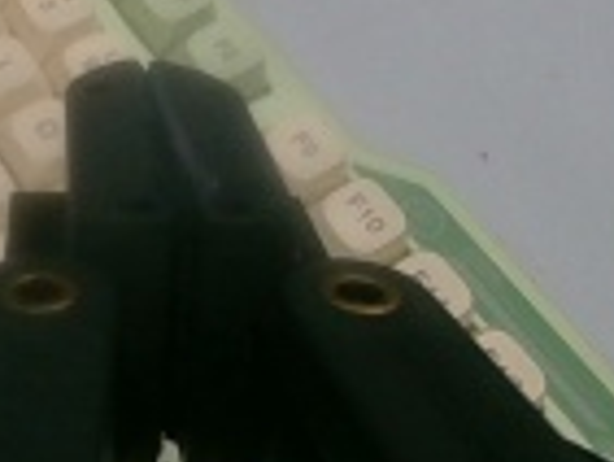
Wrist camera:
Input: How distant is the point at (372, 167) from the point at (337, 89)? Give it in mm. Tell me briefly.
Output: About 63 mm apart.
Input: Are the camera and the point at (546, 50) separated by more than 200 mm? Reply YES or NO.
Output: YES
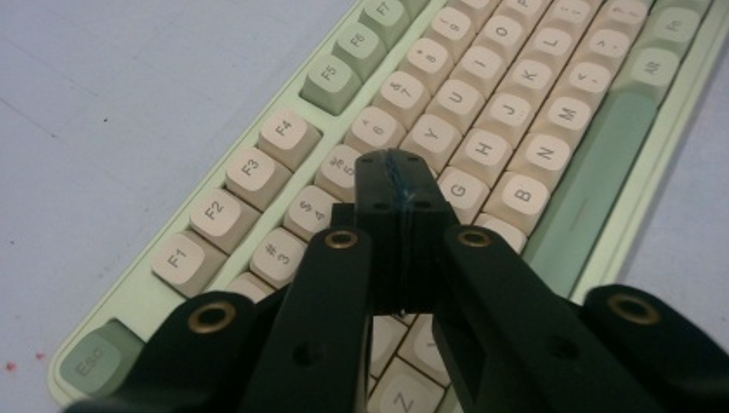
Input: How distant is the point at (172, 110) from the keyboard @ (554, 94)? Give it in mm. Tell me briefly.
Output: About 181 mm apart.
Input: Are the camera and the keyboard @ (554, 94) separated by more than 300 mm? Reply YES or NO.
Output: NO
